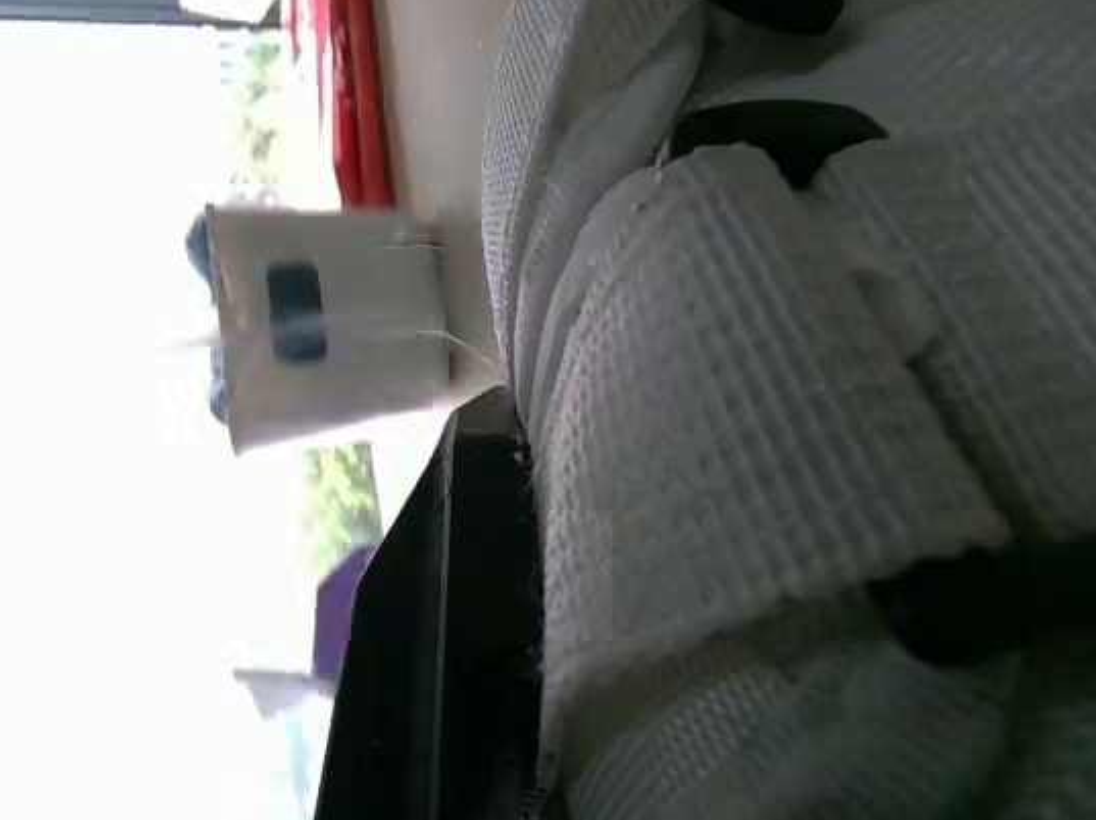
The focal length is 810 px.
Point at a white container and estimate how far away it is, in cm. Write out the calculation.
Position in the image: (329, 296)
Edge pixels: (221, 329), (442, 306)
Size in the image = sqrt((442 - 221)^2 + (329 - 306)^2) = 222 px
True size: about 8.8 cm
Distance from the camera = focal length * true size / size in the image = 810 * 8.8 / 222 = 32.1 cm
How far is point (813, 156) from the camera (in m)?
0.06
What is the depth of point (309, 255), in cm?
31.6
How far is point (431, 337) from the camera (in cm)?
33.0
